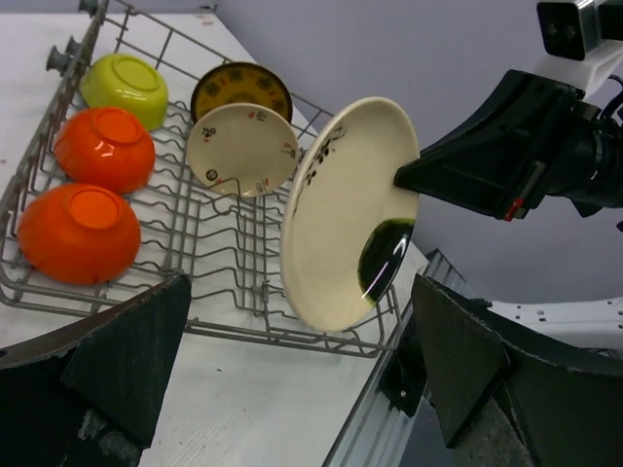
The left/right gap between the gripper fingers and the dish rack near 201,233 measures 14 cm left.
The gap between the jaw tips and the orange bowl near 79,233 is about 30 cm.
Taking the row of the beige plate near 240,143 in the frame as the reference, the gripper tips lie below it.
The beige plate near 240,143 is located 41 cm from the end effector's fingertips.
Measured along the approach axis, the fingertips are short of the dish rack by 26 cm.
